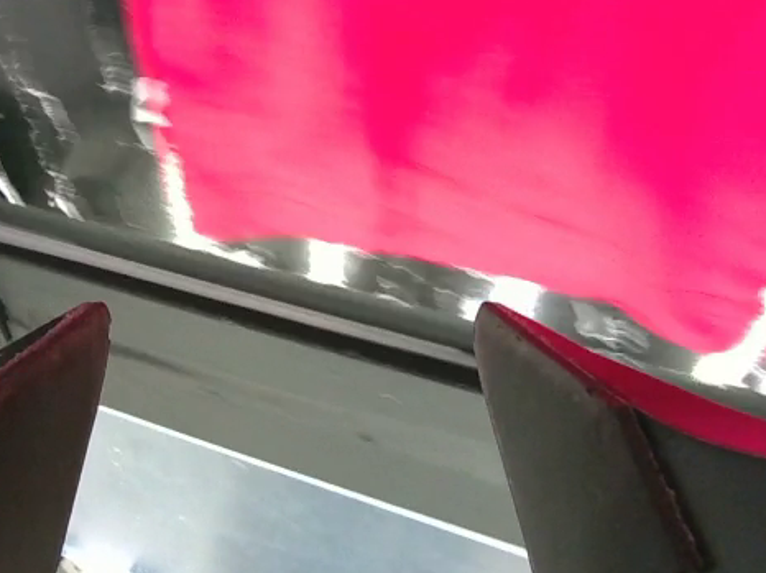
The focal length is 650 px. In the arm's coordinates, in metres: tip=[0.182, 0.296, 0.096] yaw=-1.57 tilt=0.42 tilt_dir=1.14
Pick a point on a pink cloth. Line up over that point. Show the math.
Pink cloth: pixel (508, 55)
Spot straight below the gripper: (389, 140)
Gap right in the picture ≈ 0.032 m
Gap up in the picture ≈ 0.036 m
Picture right, in the arm's axes = (cos(yaw), sin(yaw)) = (cos(-1.57), sin(-1.57)) = (0.001, -1.000)
Picture up, in the arm's axes = (-sin(yaw), cos(yaw)) = (1.000, 0.001)
Move = gap right × picture right + gap up × picture up = 0.032 × (0.001, -1.000) + 0.036 × (1.000, 0.001) = (0.036, -0.032) m
Goal = tip + move = (0.182, 0.296) + (0.036, -0.032) = (0.218, 0.264) m
Distance to move = √(0.036² + (-0.032)²) = 0.048 m
Already lined up (within 0.02 m)? 0.048 ≥ 0.02, so no
